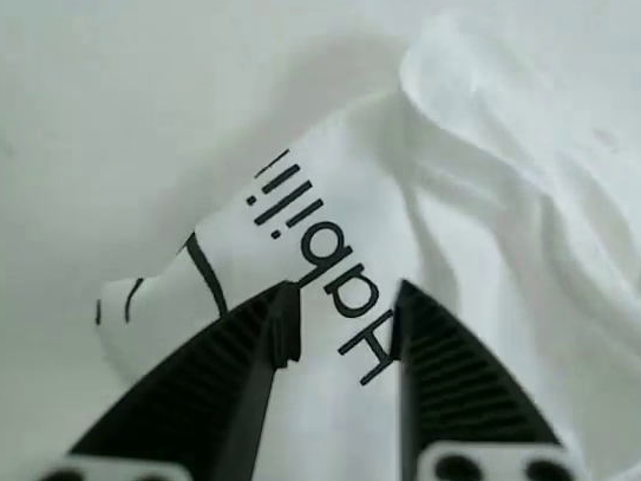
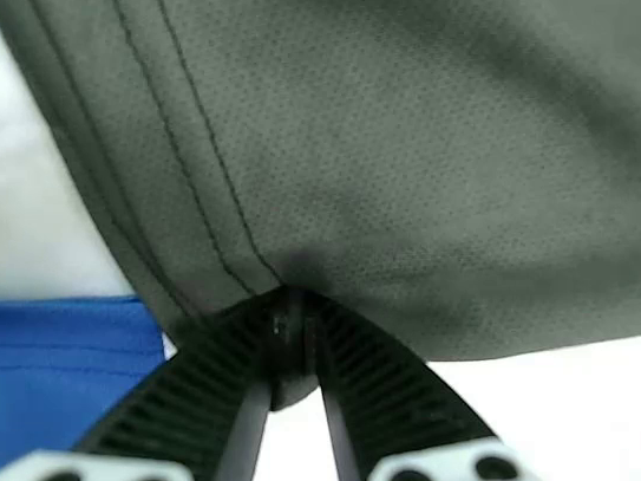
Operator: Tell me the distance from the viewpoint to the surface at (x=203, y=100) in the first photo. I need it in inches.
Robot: 7.1
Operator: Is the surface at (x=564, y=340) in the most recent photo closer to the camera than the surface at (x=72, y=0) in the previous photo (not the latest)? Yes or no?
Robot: yes
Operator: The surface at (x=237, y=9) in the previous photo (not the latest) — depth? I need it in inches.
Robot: 6.9
